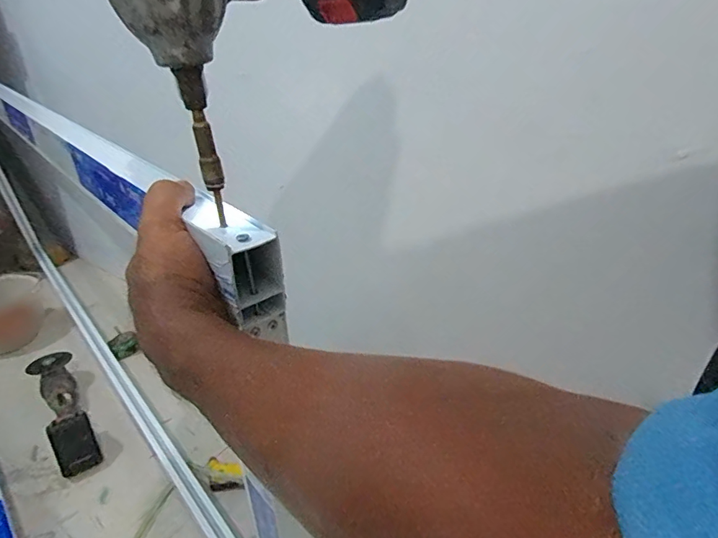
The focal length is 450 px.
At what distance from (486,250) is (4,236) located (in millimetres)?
1703

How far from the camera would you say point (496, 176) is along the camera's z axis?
0.749 metres

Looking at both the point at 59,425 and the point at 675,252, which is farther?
the point at 59,425

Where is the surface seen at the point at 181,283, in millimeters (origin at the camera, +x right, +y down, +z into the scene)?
(-108, 9, 274)

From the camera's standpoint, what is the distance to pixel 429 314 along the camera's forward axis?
2.682 feet

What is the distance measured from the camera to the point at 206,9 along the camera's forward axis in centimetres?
22.8

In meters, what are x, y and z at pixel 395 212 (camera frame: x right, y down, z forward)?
(0.069, -0.108, 0.857)

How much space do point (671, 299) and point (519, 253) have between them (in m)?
0.214

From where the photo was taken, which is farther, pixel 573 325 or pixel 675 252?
pixel 573 325

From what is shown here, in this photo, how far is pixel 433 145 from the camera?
80.5 centimetres

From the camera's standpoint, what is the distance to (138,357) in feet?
4.204

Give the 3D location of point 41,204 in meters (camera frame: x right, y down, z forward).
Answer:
(-1.219, -0.248, 1.731)

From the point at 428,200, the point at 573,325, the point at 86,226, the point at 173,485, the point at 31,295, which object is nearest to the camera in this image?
the point at 573,325

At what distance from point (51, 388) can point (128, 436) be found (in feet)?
0.820

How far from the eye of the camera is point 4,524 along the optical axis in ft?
2.665

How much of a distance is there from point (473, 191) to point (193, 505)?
0.789 m

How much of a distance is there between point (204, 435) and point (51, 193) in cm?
129.4

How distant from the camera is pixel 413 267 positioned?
0.845 meters

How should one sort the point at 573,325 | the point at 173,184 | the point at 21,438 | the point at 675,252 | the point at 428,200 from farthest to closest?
the point at 21,438
the point at 428,200
the point at 573,325
the point at 675,252
the point at 173,184

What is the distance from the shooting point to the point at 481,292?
0.770 meters

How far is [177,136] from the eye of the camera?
193.9 cm

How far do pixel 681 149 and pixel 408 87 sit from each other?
1.396 ft

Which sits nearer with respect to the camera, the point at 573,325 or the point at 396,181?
the point at 573,325
